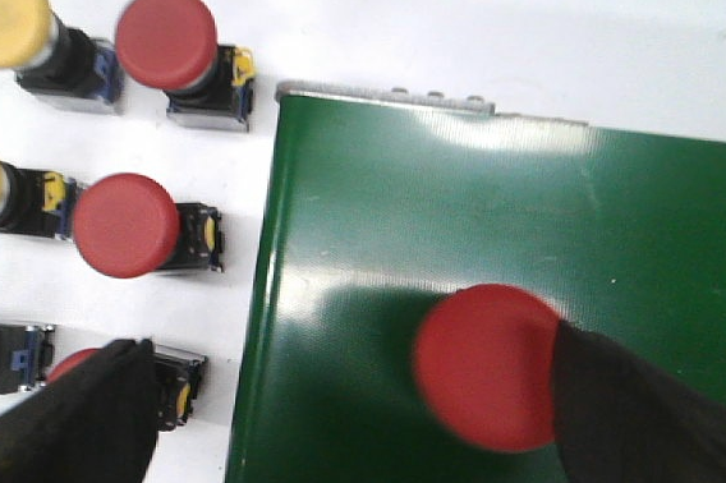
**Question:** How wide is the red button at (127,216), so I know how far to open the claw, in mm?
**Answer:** about 38 millimetres

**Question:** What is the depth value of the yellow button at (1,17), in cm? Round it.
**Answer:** about 24 centimetres

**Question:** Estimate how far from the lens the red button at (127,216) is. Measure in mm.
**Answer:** about 225 millimetres

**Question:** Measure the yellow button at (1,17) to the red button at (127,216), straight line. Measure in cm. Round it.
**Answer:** about 9 centimetres

